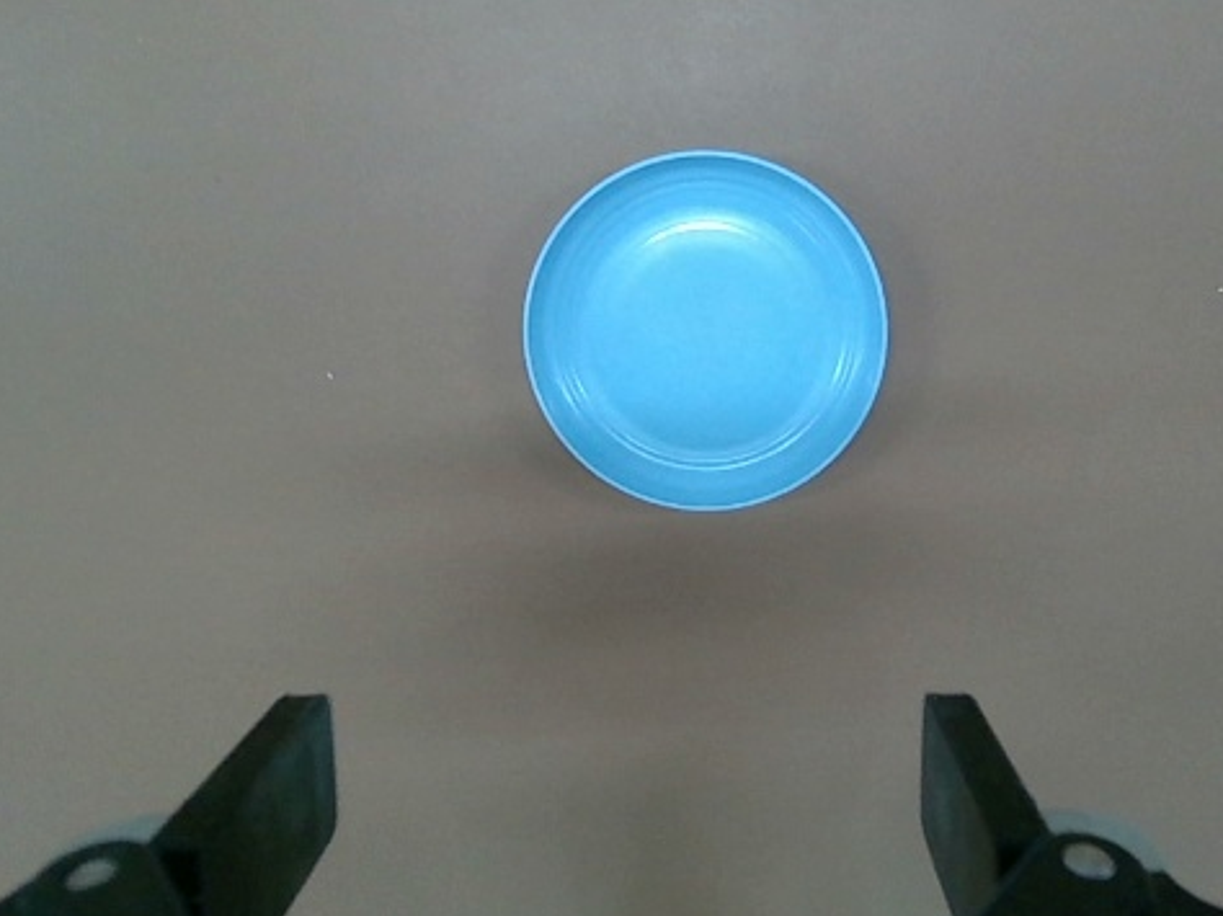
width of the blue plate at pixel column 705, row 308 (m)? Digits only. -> 0.196
